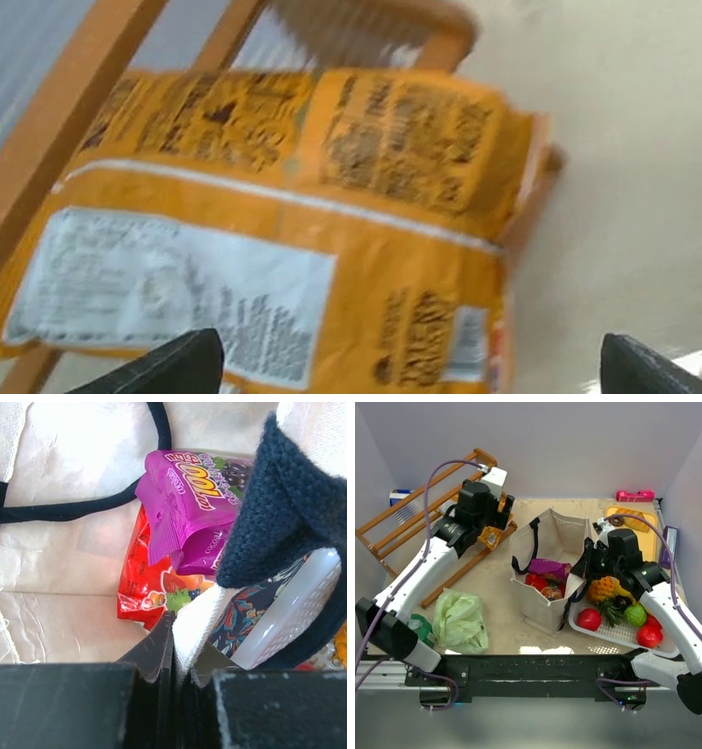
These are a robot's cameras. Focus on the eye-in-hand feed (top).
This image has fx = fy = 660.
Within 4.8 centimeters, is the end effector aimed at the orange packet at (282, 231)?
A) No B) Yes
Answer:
A) No
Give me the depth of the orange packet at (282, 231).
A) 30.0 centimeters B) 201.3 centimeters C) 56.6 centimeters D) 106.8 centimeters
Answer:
A) 30.0 centimeters
